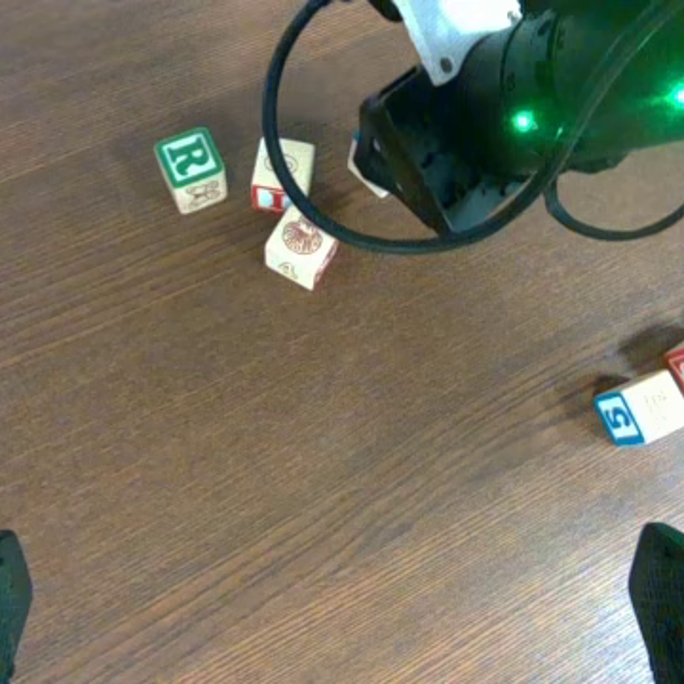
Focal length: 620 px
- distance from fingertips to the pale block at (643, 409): 27.2 cm
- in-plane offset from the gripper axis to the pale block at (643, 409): 15.9 cm to the right; 9.7 cm down
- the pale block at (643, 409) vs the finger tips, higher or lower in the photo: higher
